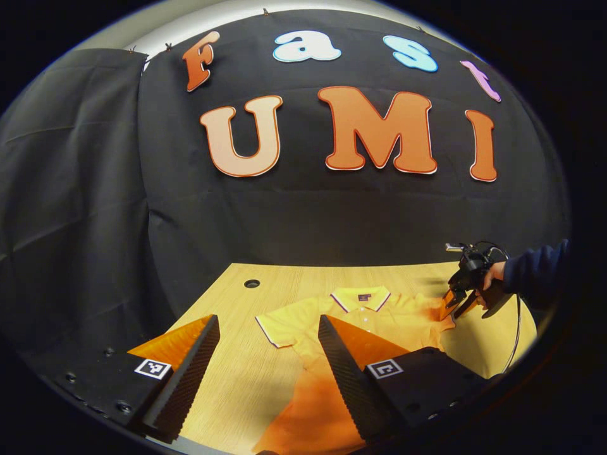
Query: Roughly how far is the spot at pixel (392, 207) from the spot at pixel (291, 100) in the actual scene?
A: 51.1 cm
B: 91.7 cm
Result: A: 51.1 cm
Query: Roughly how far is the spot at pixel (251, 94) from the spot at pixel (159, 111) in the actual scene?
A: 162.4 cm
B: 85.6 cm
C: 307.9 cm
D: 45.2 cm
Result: D: 45.2 cm
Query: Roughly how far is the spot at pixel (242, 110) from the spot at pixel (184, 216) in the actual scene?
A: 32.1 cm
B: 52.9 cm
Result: B: 52.9 cm
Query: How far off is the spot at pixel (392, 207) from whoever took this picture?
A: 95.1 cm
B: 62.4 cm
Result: B: 62.4 cm
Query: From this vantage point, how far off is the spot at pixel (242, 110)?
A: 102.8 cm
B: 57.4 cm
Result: B: 57.4 cm
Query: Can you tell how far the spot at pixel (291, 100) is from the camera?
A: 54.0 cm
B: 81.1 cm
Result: A: 54.0 cm
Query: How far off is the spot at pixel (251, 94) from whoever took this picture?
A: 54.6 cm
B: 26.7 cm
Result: A: 54.6 cm
